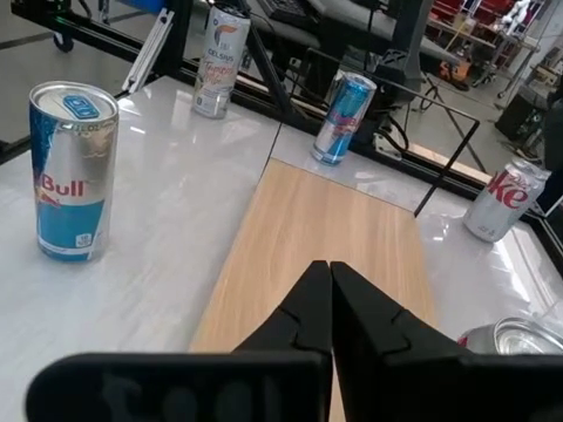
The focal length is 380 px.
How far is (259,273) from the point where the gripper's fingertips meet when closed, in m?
0.222

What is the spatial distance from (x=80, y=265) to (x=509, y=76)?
474.4cm

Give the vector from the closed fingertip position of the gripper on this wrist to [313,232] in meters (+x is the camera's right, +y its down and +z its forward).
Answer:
(0.021, 0.003, 0.288)

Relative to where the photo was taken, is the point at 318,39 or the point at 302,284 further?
the point at 318,39

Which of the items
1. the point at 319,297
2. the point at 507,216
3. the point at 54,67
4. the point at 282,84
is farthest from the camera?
the point at 54,67

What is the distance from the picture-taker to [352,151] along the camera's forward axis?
69.8cm

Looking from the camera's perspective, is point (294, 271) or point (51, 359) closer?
point (51, 359)

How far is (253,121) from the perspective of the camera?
2.158 feet

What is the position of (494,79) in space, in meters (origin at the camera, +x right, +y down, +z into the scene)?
(2.314, -1.433, 4.051)

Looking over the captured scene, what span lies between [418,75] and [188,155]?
40.3cm

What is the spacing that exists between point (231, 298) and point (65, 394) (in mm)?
264

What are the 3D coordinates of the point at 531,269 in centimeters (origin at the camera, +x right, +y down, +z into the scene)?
(39.7, 9.2, 58.6)

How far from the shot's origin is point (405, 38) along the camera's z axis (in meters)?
0.604

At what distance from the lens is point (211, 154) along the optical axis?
1.729 feet

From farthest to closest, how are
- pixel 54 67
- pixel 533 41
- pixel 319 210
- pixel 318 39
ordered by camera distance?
pixel 533 41 → pixel 54 67 → pixel 318 39 → pixel 319 210

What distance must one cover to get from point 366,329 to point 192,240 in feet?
1.102

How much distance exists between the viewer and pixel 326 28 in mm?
1009

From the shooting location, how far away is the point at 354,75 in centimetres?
57.1

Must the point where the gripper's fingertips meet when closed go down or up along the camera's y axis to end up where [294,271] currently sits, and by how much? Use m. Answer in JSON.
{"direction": "down", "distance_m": 0.035}

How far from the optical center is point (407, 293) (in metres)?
0.368

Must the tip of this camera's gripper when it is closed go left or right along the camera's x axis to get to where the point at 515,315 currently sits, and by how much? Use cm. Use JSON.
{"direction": "right", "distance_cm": 28.6}

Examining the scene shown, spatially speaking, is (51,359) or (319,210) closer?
(51,359)

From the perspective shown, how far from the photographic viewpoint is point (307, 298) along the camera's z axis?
0.079 m

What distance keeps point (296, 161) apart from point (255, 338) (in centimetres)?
54.2

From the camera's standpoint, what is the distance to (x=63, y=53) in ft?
8.351

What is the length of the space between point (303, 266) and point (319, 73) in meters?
0.864

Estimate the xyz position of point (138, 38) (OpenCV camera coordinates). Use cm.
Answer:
(-26.4, -32.1, 70.8)
